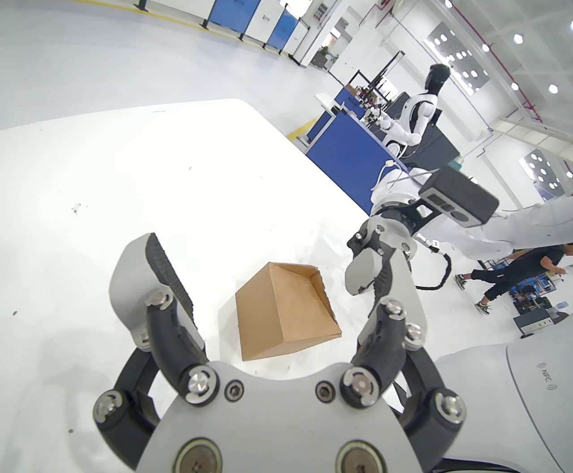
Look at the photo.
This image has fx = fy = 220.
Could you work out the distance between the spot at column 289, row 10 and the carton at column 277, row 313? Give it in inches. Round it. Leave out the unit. 259
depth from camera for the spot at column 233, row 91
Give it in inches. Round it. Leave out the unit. 100
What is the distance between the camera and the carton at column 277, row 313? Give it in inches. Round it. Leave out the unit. 8
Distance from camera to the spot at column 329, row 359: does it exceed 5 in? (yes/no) yes
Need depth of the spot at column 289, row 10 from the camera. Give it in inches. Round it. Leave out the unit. 171
